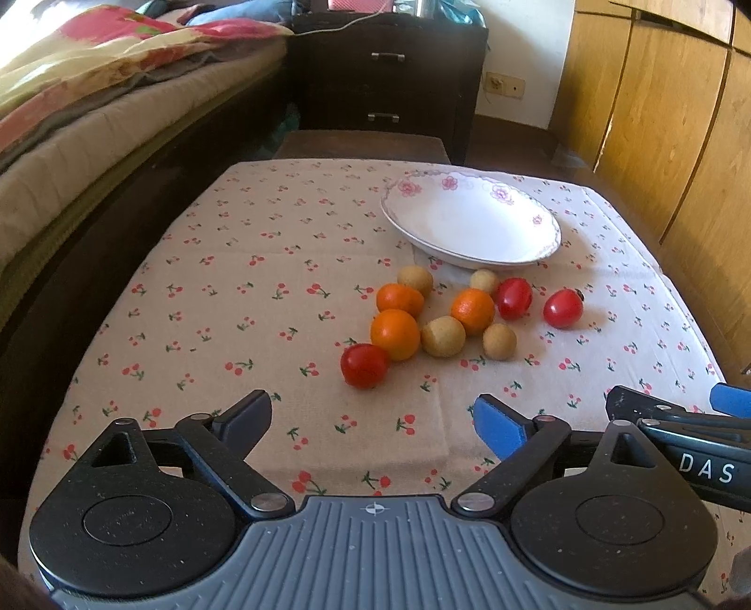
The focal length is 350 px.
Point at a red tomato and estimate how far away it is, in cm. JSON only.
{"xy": [364, 363], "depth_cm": 20.9}
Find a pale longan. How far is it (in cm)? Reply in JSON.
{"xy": [444, 335], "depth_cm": 22.9}
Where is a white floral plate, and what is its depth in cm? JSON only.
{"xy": [470, 221], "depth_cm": 36.3}
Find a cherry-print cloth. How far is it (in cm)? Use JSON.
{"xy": [256, 289], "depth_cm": 27.5}
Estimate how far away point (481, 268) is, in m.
0.284
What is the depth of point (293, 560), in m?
0.046
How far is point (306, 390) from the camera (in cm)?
21.7
